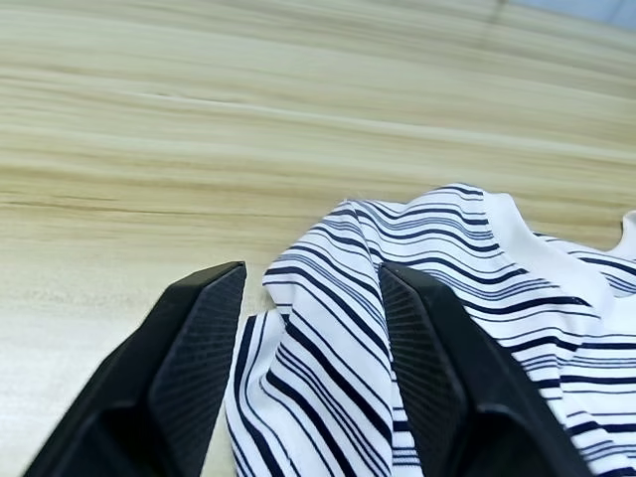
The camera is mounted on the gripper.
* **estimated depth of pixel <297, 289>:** 13.8 centimetres
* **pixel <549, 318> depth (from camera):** 15.1 centimetres
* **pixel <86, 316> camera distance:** 12.7 centimetres
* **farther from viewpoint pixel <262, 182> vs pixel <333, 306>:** Pixel <262, 182>
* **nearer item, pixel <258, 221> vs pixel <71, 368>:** Pixel <71, 368>
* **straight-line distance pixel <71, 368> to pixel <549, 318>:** 21.4 centimetres
